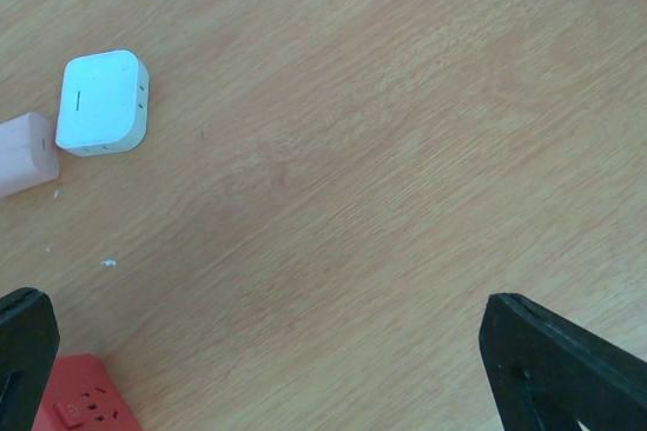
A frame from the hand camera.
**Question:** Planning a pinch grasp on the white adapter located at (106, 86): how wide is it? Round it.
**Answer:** 6 centimetres.

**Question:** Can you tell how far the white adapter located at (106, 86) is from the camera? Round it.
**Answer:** 29 centimetres.

